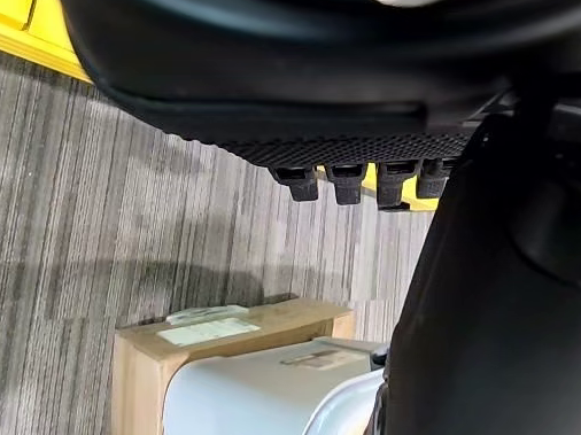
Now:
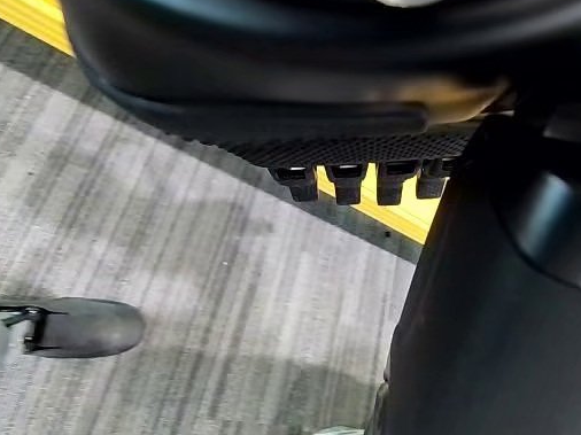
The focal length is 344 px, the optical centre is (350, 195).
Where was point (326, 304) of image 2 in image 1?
[167, 208]
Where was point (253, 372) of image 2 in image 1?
[89, 275]
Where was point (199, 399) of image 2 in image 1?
[31, 305]
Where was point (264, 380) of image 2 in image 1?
[104, 280]
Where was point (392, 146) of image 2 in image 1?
on the gripper
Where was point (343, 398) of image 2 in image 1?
[196, 285]
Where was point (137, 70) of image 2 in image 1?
on the gripper
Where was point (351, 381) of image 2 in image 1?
[203, 270]
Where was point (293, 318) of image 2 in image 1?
[128, 224]
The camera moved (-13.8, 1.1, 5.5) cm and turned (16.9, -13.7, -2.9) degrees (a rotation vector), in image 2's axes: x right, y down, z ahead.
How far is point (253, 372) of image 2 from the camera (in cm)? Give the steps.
In image 1: (89, 275)
Lens distortion: small
With the camera's turn undone = (89, 275) rotated by (-16.9, 13.7, 2.9) degrees = (176, 361)
Parallax in x = 176 - 253 = -77 px
Pixels from centre = 176 - 350 = -174 px
Depth = (focal length · move right - pixels from centre · move ahead) / parallax = (344 · (-13.8) - (-174) · 5.5) / (-77) = (-4747.2 - (-957)) / (-77) = -3790.2 / (-77) = 49.2 cm
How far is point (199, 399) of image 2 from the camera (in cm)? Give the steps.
In image 1: (31, 305)
Lens distortion: small
With the camera's turn undone = (31, 305) rotated by (-16.9, 13.7, 2.9) degrees = (123, 385)
Parallax in x = 123 - 199 = -76 px
Pixels from centre = 123 - 350 = -227 px
Depth = (focal length · move right - pixels from centre · move ahead) / parallax = (344 · (-13.8) - (-227) · 5.5) / (-76) = (-4747.2 - (-1248.5)) / (-76) = -3498.7 / (-76) = 46.0 cm
